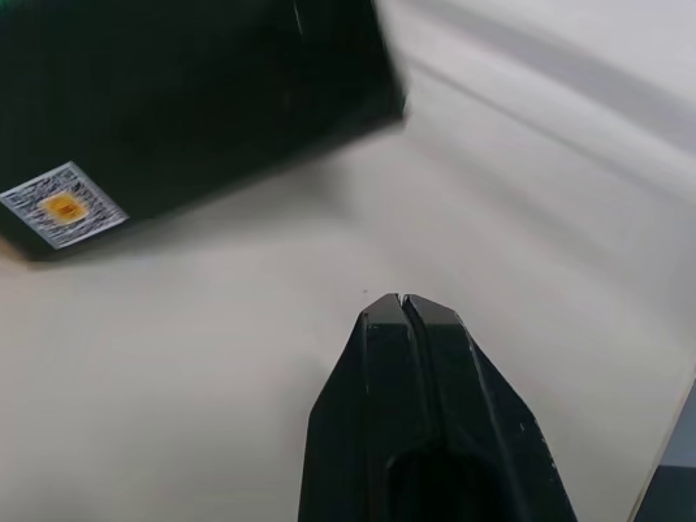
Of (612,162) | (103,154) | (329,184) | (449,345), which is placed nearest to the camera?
(449,345)

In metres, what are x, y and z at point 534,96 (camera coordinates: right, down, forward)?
(0.116, -0.102, 0.321)

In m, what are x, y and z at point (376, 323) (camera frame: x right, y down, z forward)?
(0.004, 0.009, 0.076)

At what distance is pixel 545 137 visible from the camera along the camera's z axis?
11.34 inches

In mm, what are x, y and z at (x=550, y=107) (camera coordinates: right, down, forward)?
(125, -95, 316)

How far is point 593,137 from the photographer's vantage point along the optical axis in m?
0.30

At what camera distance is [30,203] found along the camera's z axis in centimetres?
15.6

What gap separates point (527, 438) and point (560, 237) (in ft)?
0.60

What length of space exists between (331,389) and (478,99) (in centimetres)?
27.0

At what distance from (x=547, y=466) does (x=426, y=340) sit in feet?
0.07

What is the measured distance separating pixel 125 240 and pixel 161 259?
0.02 meters

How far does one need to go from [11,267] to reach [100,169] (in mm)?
53

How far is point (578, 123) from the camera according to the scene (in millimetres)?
308

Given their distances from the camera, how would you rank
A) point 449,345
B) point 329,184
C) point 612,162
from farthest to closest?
1. point 612,162
2. point 329,184
3. point 449,345

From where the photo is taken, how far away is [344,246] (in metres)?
0.20

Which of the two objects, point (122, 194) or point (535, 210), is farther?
point (535, 210)

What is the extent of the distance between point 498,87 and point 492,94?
0.037 ft

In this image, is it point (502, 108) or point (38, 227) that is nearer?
point (38, 227)

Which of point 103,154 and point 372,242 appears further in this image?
point 372,242

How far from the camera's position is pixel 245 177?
0.527 ft

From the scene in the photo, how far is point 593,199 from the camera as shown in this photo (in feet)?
0.83

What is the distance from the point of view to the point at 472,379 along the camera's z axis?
0.218 ft

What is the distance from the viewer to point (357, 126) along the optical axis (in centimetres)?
15.4
